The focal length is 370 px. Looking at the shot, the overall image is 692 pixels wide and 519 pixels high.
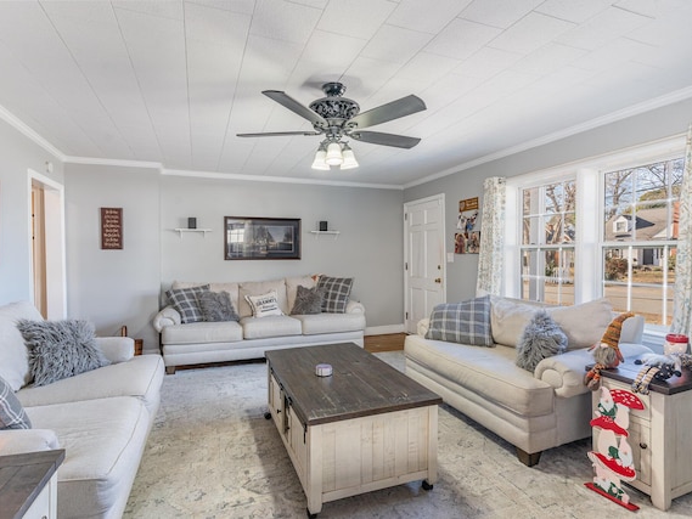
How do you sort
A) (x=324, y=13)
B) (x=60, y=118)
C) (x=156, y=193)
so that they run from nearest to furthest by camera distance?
(x=324, y=13) < (x=60, y=118) < (x=156, y=193)

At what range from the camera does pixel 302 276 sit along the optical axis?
216 inches

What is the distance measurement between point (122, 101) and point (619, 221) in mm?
3991

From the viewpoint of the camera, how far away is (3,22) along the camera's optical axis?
1711 millimetres

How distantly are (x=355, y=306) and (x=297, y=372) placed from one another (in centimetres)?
258

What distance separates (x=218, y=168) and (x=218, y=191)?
44 centimetres

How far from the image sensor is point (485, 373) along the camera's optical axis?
2.49 m

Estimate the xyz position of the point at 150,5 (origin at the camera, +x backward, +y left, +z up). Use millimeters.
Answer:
(-1604, 849, 1101)

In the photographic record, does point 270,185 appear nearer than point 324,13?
No

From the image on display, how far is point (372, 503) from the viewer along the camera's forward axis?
1.90 metres

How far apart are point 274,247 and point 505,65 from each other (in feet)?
12.7

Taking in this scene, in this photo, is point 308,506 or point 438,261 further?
point 438,261

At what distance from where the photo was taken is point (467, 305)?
3.35 m

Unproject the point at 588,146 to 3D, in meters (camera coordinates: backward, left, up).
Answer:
(-3.21, -2.06, 0.96)

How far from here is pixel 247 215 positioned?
5.26 metres

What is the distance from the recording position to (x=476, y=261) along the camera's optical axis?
4430 millimetres

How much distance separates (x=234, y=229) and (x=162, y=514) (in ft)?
12.6

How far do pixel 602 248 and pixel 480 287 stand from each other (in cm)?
123

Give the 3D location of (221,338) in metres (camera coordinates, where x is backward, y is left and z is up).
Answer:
(-4.15, 1.39, -0.88)

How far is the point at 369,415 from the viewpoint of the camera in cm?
185

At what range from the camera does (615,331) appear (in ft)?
7.12

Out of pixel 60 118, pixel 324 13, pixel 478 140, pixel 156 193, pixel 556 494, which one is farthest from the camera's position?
pixel 156 193

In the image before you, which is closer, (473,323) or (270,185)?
(473,323)
